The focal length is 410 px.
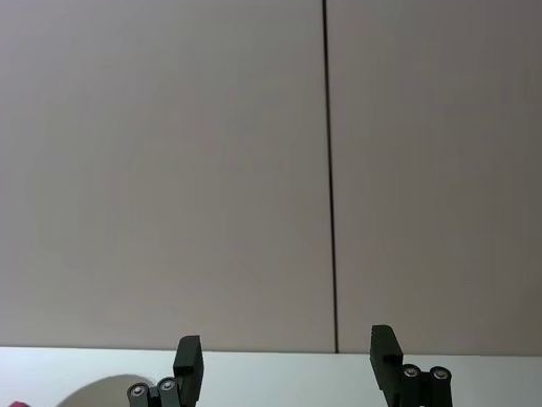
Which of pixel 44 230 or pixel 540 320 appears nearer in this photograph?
pixel 540 320

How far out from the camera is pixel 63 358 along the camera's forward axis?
570 millimetres

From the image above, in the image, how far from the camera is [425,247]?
0.452 metres

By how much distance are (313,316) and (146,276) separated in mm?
221

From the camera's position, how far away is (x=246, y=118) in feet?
1.453

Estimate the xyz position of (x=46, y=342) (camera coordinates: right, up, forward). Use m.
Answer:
(-0.330, -0.204, 0.598)

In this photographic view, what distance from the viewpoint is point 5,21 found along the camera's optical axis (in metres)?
0.454

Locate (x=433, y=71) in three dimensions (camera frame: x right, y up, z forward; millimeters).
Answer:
(155, 126, 396)

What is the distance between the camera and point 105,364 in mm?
550

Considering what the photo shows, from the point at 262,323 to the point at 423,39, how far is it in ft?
1.209

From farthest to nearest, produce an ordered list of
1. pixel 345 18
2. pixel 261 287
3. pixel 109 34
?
pixel 261 287, pixel 109 34, pixel 345 18

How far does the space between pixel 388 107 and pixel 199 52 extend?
0.655ft

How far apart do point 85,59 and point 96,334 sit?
1.199 feet

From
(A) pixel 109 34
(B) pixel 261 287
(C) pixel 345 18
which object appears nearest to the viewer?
(C) pixel 345 18

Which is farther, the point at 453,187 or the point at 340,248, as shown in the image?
the point at 340,248

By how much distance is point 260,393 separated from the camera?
0.464m

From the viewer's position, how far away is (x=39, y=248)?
1.789 feet

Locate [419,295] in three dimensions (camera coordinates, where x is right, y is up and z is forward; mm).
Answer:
(173, -107, 472)

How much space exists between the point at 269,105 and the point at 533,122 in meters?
0.257

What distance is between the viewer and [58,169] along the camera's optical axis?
50.3 cm

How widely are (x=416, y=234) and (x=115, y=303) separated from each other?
398mm

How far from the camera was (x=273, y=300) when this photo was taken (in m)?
0.509

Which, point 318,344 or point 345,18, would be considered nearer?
point 345,18
